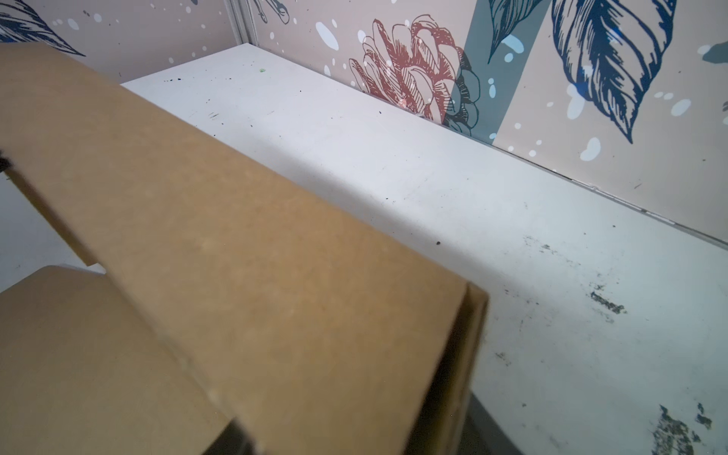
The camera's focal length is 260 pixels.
Input: How far from the tips of my gripper is the plain brown cardboard box at (206,212)?
Output: I estimate 3.1 in.
